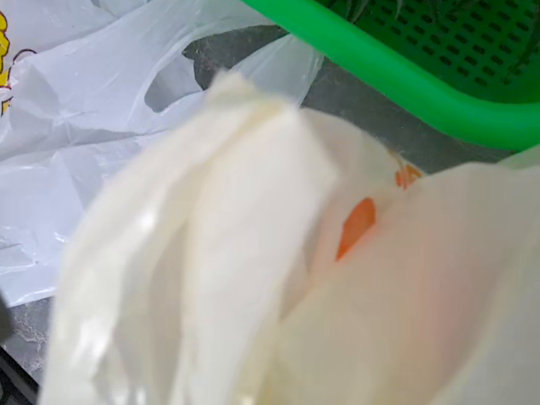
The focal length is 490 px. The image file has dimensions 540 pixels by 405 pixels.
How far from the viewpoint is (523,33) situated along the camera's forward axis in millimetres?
287

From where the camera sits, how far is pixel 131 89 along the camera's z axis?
340 millimetres

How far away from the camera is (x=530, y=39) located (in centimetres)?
27.6

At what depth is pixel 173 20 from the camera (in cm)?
31.8

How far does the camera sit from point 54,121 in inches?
14.63

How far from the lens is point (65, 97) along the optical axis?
368 millimetres

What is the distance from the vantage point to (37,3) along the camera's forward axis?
37.3 centimetres

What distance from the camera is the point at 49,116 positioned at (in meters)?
0.373

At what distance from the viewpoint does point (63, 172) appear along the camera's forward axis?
0.348m

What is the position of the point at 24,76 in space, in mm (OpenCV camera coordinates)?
(-199, -94, 377)

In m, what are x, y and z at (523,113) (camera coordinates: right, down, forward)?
(0.100, -0.032, 0.222)
